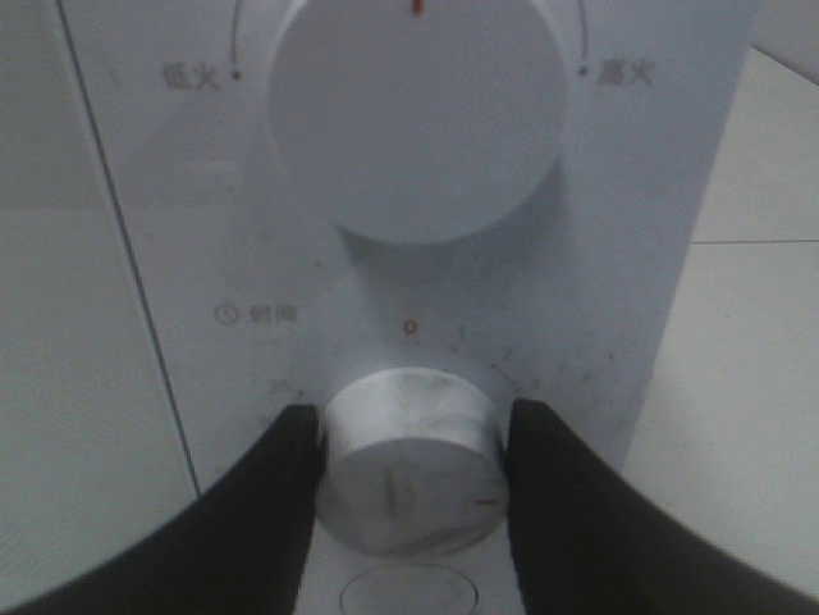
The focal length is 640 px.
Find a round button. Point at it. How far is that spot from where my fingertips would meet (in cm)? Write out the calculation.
Where the fingertips would meet: at (410, 448), depth ≈ 12.0 cm
Round button: at (410, 596), depth ≈ 15.8 cm
Forward = object depth − fingertip depth = 15.8 − 12.0 = 3.8 cm
Right of the fingertips ≈ 0.0 cm
Down from the fingertips ≈ 4.6 cm
Straight-line distance = √(forward² + right² + down²) = √(3.8² + 0.0² + 4.6²) = 6.0 cm
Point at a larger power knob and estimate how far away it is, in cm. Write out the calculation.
Position in the image: (415, 115)
Edges: (270, 122), (562, 122)
Apparent span = 562 − 270 = 292 px
Physical span ≈ 3.9 cm
Distance from the camera = focal length × physical span ÷ apparent span = 640 × 3.9 ÷ 292 = 8.5 cm
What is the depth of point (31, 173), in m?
0.107
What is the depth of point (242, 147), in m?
0.102
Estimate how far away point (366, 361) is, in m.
0.127
